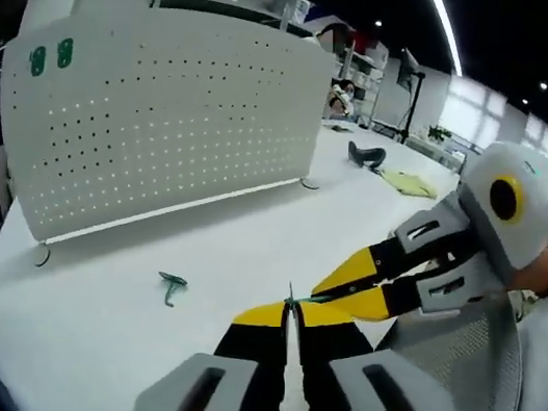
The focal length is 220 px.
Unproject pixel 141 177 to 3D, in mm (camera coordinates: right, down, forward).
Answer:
(-238, -48, 341)

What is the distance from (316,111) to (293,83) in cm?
11.8

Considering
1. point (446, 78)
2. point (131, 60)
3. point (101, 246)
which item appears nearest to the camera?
point (131, 60)

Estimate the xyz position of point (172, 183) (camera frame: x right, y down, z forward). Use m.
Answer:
(-0.197, -0.040, 0.390)

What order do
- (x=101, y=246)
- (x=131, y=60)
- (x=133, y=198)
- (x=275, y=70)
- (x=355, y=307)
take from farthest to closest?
(x=275, y=70)
(x=133, y=198)
(x=101, y=246)
(x=131, y=60)
(x=355, y=307)

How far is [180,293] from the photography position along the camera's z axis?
0.893ft

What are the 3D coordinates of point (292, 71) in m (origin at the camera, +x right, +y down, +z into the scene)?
(0.037, -0.289, 0.410)

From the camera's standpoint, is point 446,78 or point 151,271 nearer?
point 151,271

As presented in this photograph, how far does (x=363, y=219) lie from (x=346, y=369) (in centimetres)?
50.9

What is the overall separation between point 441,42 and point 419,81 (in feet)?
9.96

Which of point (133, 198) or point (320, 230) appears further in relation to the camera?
point (320, 230)

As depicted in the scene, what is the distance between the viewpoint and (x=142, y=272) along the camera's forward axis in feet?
0.94

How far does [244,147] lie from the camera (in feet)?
1.49

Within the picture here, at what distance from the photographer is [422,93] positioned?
13.741 ft

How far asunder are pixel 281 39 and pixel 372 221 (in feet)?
1.55

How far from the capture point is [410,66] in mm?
1427

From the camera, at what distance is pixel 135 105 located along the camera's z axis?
269mm

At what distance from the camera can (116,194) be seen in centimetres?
32.2

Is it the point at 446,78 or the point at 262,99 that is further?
the point at 446,78

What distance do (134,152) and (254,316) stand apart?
0.34 metres

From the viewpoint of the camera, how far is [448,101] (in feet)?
12.34

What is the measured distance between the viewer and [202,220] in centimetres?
41.5

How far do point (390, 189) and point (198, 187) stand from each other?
0.63m
